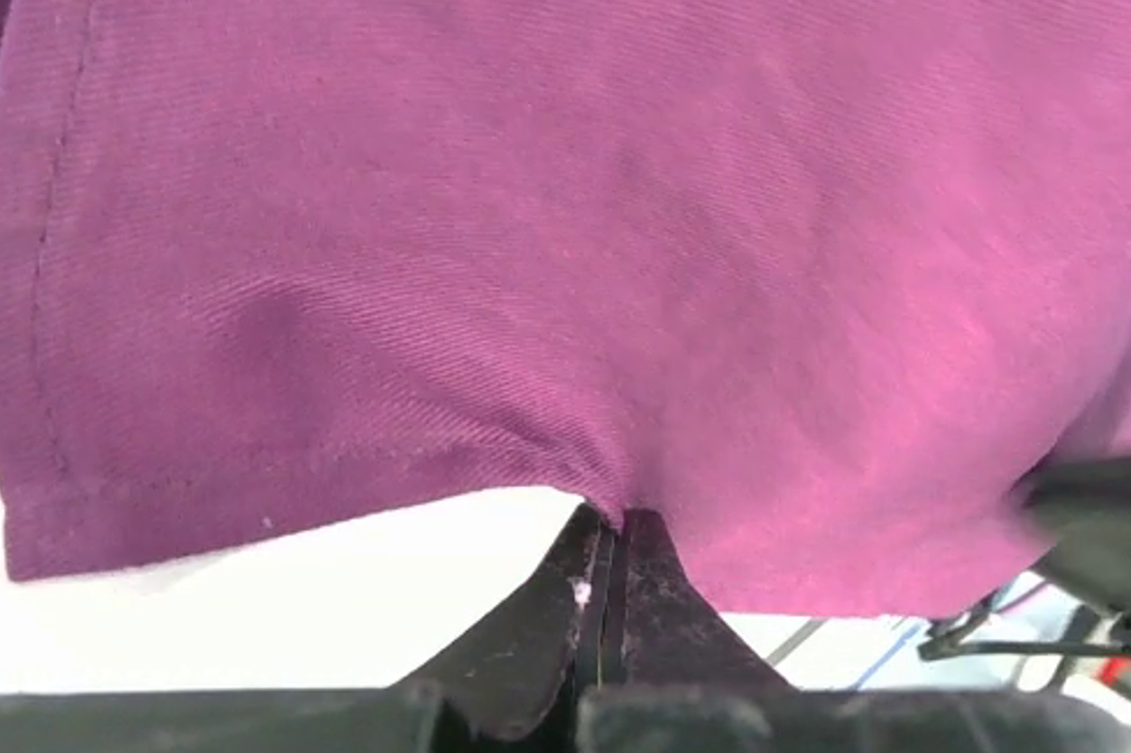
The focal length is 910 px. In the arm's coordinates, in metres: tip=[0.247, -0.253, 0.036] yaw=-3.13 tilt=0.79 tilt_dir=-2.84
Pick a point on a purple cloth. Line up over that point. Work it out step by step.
Purple cloth: pixel (779, 198)
Where the gripper would land: (619, 519)
Error right in the image ≈ 0.035 m
Error up in the image ≈ 0.046 m
Image right, in the arm's axes = (cos(yaw), sin(yaw)) = (cos(-3.13), sin(-3.13)) = (-1.000, -0.012)
Image up, in the arm's axes = (-sin(yaw), cos(yaw)) = (0.012, -1.000)
Move = error right × image right + error up × image up = 0.035 × (-1.000, -0.012) + 0.046 × (0.012, -1.000) = (-0.034, -0.046) m
Goal = tip + move = (0.247, -0.253) + (-0.034, -0.046) = (0.213, -0.299) m
Length of the move = √((-0.034)² + (-0.046)²) = 0.057 m
Lined up before moving (within 0.02 m)? 0.057 ≥ 0.02, so no
